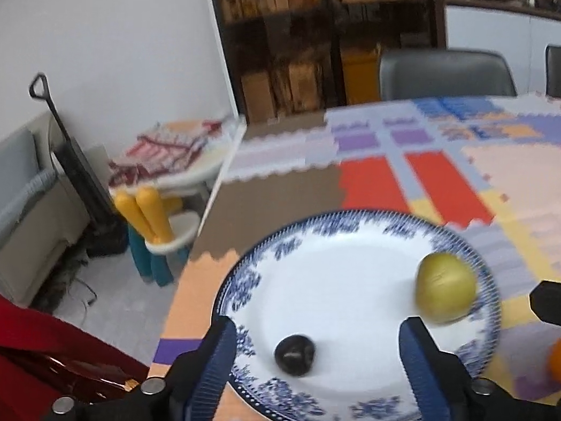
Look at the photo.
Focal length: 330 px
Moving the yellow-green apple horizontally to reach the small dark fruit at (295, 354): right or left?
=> Left
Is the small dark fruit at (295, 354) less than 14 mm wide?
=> Nope
